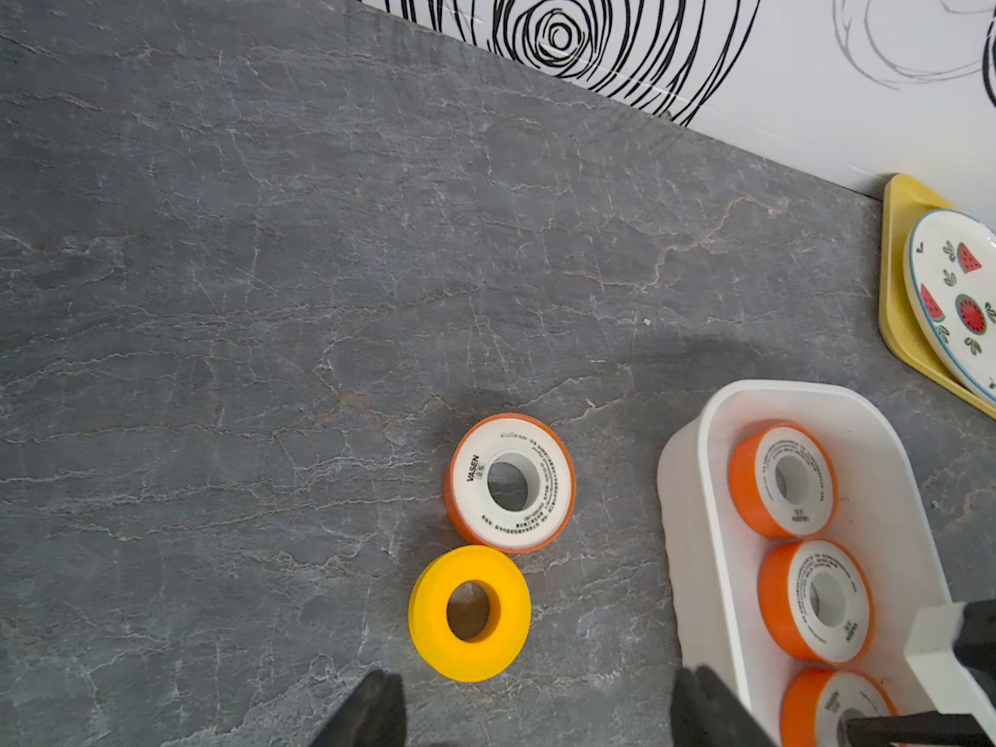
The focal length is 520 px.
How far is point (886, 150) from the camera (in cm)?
52.1
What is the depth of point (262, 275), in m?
0.29
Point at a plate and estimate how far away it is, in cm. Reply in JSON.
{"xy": [984, 317], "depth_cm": 52.0}
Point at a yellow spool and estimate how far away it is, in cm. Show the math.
Position in the image: (477, 659)
Endpoints: (426, 568), (515, 657)
Size in the image = √((515 - 426)² + (657 - 568)²) = 126 px
Real size ≈ 5.9 cm
Depth = focal length × real size / size in the image = 520 × 5.9 / 126 = 24.3 cm
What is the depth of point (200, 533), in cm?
24.5
